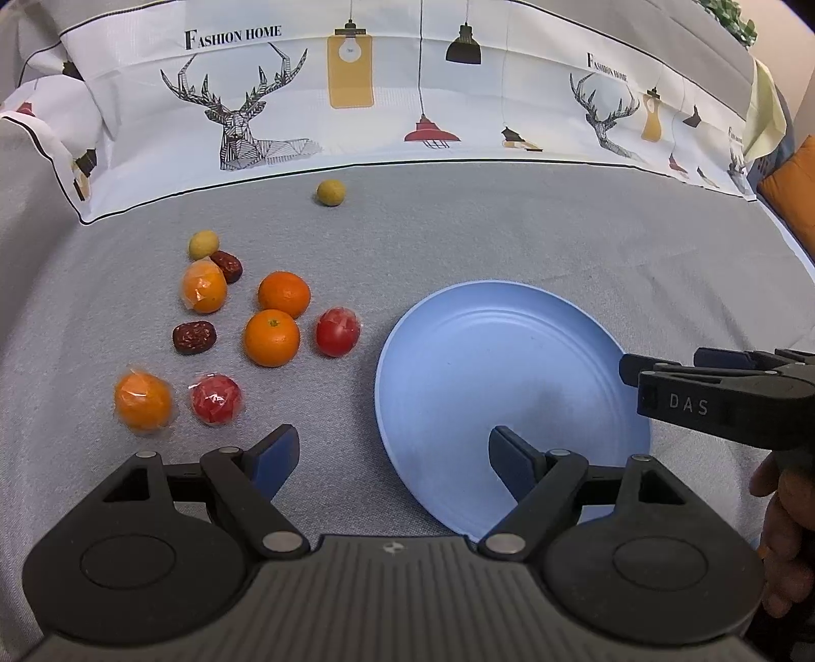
depth reading for the small yellow fruit @ [205, 242]	28.1 cm
estimated width of the tomato @ [337, 329]	3.0 cm
the tomato @ [337, 329] depth value	24.6 cm
d(the blue plate @ [482, 355], the tomato @ [337, 329])	10.4 cm
